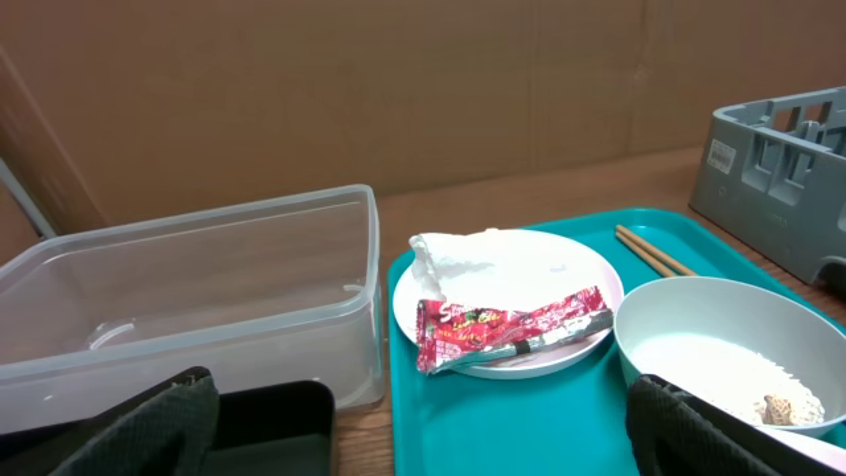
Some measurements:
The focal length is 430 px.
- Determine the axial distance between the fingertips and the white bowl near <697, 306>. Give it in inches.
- 6.6 in
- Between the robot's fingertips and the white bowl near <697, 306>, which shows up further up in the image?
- the white bowl near <697, 306>
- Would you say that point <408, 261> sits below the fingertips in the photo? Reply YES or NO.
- NO
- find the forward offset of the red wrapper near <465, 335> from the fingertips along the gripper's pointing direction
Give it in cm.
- 16.4 cm
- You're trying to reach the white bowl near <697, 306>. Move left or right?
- right
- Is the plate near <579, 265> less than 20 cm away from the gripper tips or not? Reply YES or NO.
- NO
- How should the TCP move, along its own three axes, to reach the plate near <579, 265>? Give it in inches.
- right by 5.4 in, down by 4.5 in, forward by 10.3 in
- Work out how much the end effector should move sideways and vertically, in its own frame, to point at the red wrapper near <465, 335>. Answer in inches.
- right by 1.1 in, down by 4.5 in
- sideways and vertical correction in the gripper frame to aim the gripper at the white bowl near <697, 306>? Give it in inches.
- right by 7.2 in, down by 3.7 in
